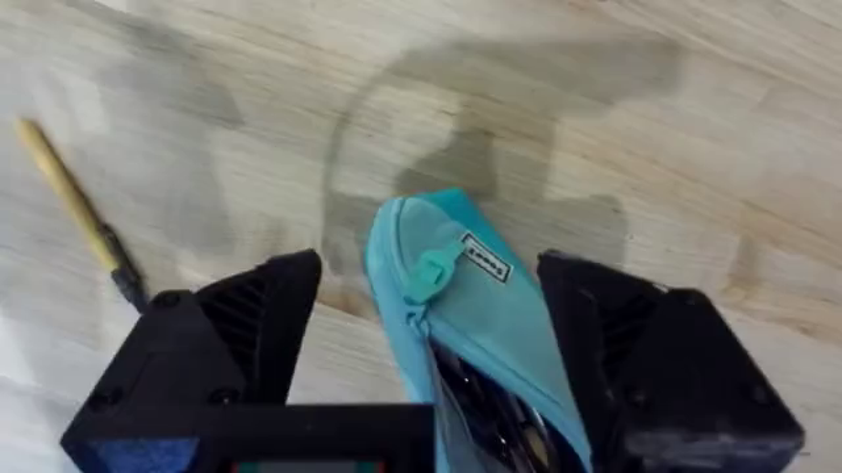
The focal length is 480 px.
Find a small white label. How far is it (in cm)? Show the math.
Location: (480, 255)
Opposite edges: (460, 238), (508, 277)
Apparent size = √((508 - 460)² + (277 - 238)²) = 62 px
Real size ≈ 3.4 cm
Distance = focal length × real size / apparent size = 480 × 3.4 / 62 = 26.3 cm
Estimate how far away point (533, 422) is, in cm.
29.1
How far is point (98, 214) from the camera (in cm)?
32.2
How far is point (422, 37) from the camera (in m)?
0.285
